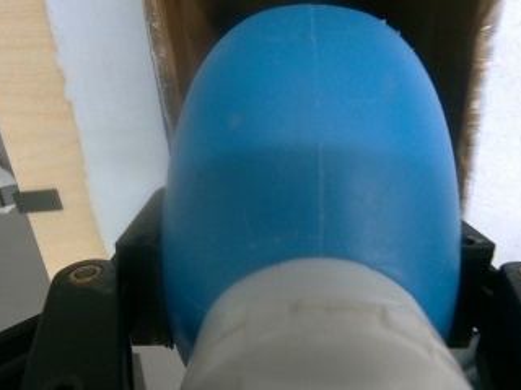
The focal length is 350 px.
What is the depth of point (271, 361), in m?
0.048
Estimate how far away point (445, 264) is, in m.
0.073
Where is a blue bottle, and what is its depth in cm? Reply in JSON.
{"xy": [313, 174], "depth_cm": 6.7}
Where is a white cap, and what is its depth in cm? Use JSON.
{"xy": [316, 325], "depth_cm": 5.1}
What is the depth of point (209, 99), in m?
0.076
